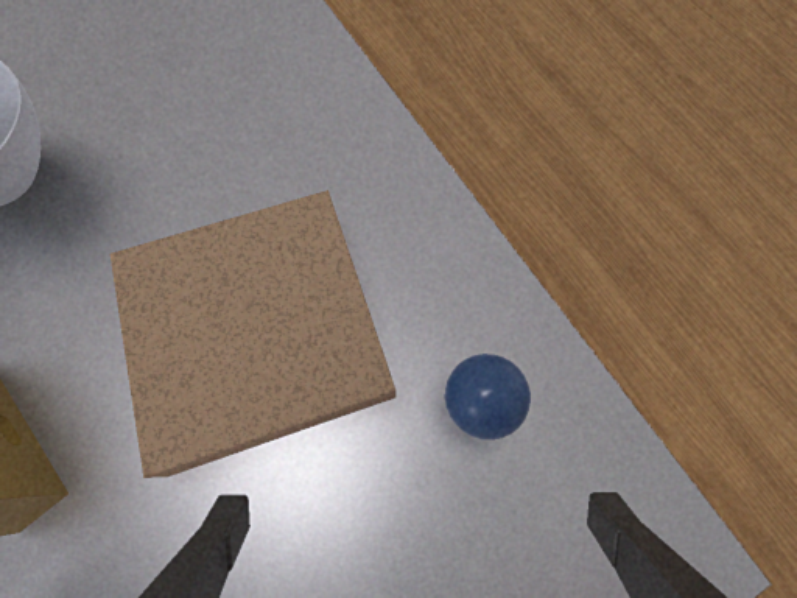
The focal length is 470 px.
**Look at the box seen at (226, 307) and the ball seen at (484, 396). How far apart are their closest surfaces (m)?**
0.028

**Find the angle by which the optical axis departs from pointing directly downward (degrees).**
20

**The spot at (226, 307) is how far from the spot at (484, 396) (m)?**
0.157

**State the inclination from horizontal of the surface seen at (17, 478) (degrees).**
90

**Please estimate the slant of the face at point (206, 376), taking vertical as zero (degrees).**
90

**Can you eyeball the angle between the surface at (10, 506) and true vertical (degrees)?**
0

